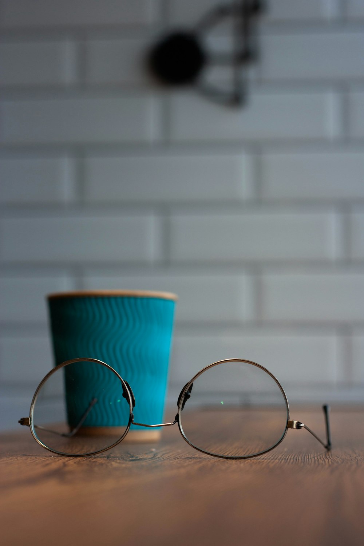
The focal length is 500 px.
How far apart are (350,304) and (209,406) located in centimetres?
68

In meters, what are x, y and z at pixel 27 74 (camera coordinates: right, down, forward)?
(-0.35, -0.45, 1.13)

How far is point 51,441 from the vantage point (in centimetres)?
39

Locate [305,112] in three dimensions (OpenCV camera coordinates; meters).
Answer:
(0.27, -0.35, 1.09)

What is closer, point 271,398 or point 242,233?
point 271,398

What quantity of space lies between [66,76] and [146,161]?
0.27 meters

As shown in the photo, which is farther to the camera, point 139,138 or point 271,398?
point 139,138

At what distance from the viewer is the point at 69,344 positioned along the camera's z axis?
442 mm

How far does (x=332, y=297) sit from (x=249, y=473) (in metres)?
0.83

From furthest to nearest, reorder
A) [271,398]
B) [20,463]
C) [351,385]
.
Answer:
[351,385] > [271,398] > [20,463]

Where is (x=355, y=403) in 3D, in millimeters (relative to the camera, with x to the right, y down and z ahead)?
(353, 267, 1021)

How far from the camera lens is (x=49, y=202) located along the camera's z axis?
3.63 feet

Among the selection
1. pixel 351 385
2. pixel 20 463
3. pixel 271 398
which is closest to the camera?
pixel 20 463

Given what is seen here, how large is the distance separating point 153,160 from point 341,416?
26.4 inches

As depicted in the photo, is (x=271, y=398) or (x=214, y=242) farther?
(x=214, y=242)

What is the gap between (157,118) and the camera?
1.11 meters

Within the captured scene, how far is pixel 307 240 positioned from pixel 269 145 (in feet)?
0.73

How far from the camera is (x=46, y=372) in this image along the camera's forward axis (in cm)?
107

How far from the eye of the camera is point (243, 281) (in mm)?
1066

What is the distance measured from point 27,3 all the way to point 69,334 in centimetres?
99

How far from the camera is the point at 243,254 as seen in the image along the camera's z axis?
1.07 m

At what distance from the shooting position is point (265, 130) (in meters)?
1.10

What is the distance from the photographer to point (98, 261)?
3.57ft
